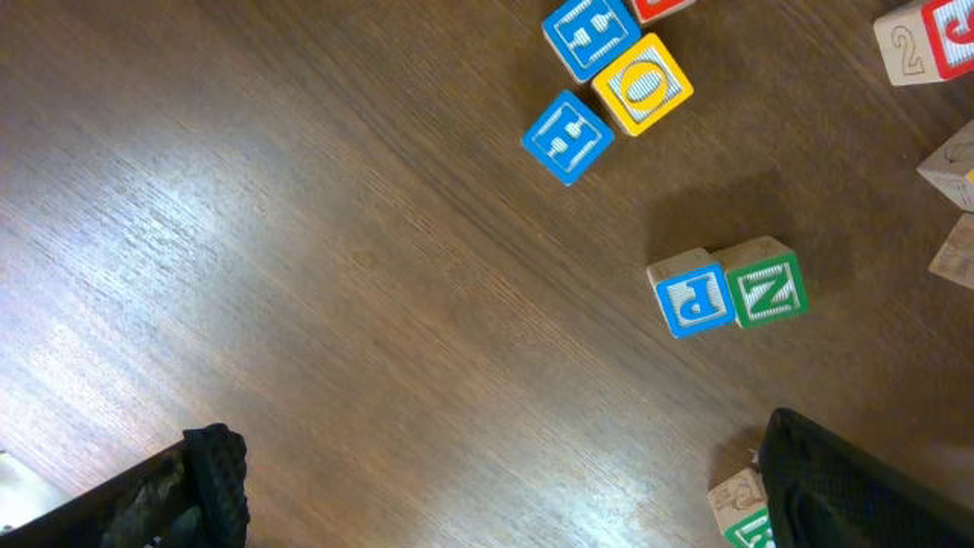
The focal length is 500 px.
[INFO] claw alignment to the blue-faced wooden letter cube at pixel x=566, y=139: right: 35 mm and up: 30 mm
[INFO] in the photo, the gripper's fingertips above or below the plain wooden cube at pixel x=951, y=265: below
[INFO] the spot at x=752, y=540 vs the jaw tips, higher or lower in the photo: lower
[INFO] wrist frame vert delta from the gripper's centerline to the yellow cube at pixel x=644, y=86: up: 53 mm
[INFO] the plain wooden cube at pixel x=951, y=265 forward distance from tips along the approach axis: 134 mm
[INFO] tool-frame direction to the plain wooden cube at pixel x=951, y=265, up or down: down
